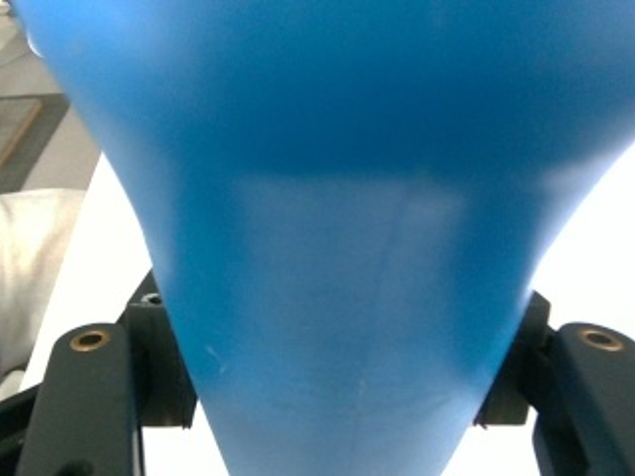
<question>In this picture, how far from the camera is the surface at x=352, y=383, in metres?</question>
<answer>Its depth is about 0.065 metres.</answer>
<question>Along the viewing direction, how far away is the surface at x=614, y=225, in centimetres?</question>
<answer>Roughly 23.4 centimetres.</answer>
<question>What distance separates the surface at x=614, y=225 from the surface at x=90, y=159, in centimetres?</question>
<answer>About 137.4 centimetres, straight-line.</answer>
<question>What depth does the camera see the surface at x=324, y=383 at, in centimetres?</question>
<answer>I'd estimate 6.5 centimetres.</answer>
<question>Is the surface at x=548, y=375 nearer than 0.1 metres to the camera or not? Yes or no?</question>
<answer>yes</answer>
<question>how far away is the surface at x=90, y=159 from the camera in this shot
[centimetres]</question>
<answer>The surface at x=90, y=159 sits about 127.9 centimetres away.</answer>
